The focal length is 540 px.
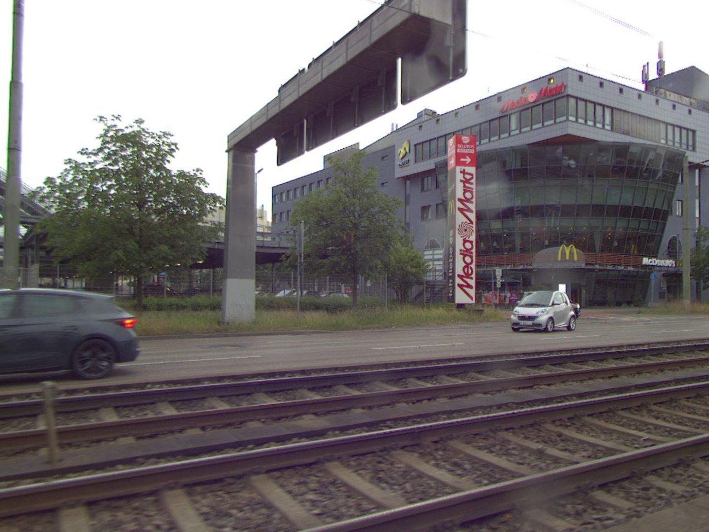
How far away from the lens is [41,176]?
20515 millimetres

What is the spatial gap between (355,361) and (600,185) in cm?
5117

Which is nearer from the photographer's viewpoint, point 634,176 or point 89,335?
point 89,335

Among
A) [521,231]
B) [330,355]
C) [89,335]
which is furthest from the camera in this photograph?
[521,231]

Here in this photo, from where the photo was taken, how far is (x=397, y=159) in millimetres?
69027

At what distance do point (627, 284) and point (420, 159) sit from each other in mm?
26671

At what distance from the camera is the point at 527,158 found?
53.7 metres

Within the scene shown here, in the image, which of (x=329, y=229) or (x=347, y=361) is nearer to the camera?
(x=347, y=361)

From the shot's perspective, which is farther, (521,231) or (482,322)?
(521,231)

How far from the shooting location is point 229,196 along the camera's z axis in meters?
20.2

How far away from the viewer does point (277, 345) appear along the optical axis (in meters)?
12.9

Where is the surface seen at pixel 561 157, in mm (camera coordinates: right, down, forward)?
(19949, -10097, 52763)

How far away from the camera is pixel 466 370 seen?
30.2 feet

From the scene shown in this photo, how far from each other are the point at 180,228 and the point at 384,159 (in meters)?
52.6

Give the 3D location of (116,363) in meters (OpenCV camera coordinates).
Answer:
(-4.34, 1.71, 9.66)

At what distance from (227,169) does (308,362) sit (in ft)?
43.7

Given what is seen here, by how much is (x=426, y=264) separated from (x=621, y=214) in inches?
1109

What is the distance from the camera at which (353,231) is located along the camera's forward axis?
25770 millimetres

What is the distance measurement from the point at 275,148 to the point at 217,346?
9142mm

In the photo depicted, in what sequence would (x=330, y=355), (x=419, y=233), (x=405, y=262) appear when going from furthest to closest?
(x=419, y=233), (x=405, y=262), (x=330, y=355)

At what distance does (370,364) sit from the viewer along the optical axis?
8.53 meters

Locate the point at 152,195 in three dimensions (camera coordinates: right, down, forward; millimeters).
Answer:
(-9055, -3018, 23784)

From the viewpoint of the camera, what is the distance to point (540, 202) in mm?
54201
